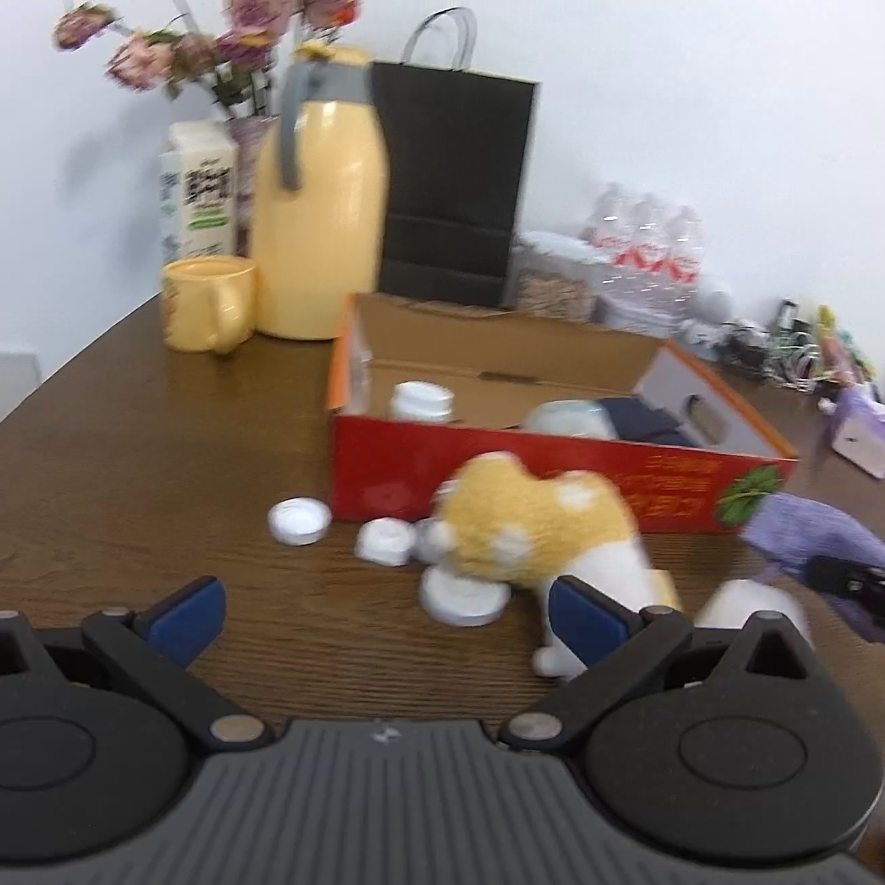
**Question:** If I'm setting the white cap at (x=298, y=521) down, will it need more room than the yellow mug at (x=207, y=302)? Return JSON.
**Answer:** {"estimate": "no"}

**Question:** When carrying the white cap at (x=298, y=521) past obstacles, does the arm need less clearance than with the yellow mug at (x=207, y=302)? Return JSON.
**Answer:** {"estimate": "yes"}

